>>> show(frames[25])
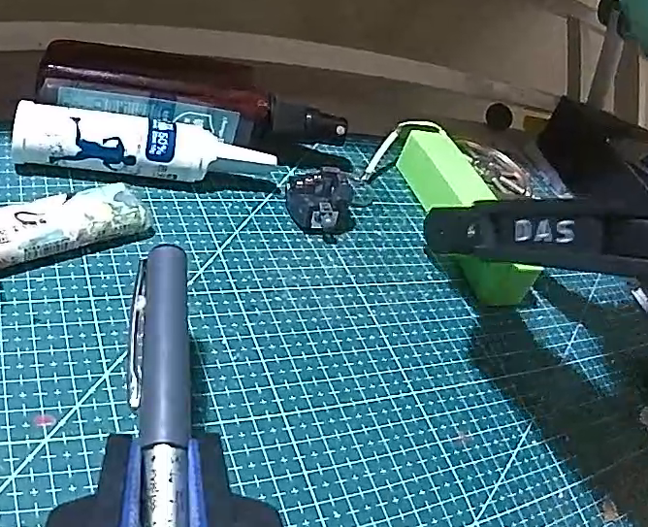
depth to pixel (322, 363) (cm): 19.4
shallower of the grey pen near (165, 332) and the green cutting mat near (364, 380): grey pen
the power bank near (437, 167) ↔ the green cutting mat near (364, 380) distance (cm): 12.3
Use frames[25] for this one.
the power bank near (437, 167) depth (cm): 27.7
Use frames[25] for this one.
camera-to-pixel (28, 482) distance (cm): 12.8
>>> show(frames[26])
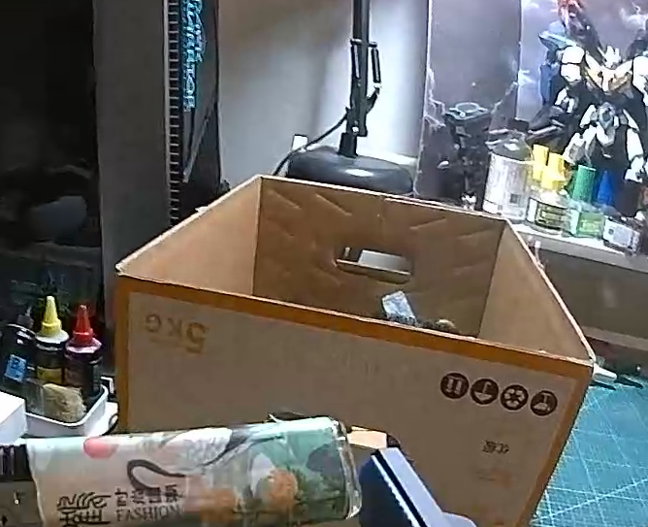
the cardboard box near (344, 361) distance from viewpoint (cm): 31.0
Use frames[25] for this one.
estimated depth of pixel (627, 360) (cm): 26.5
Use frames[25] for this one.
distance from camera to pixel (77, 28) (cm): 25.8
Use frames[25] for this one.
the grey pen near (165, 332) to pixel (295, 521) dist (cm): 6.3
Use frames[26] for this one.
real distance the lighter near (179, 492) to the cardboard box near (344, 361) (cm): 20.9
